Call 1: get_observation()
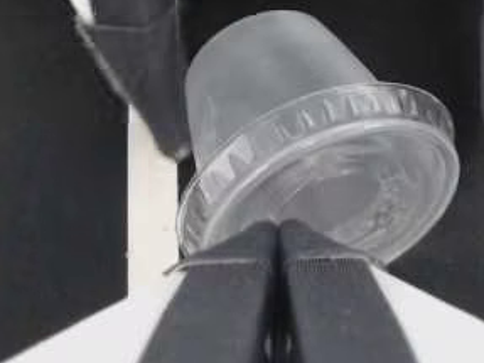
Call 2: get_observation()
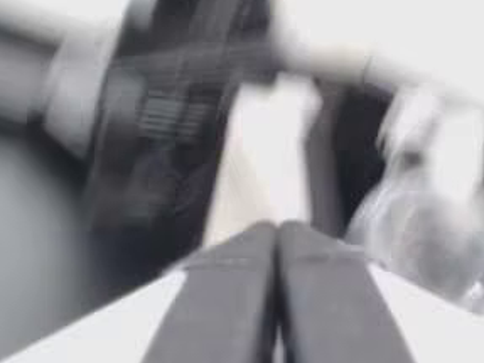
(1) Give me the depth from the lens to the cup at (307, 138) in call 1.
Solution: about 14.5 cm
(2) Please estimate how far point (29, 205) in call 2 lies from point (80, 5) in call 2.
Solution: about 32.6 cm
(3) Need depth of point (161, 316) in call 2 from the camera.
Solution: about 8.4 cm
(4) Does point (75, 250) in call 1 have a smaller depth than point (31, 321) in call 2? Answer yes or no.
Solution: yes
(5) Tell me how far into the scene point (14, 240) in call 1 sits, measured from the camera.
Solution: about 19.0 cm
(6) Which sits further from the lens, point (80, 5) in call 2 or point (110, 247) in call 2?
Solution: point (80, 5) in call 2
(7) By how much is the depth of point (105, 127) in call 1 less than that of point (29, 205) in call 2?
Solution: 44.5 cm
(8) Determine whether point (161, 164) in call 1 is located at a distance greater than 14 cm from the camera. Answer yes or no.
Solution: yes
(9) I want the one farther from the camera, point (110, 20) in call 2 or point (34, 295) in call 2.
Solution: point (110, 20) in call 2
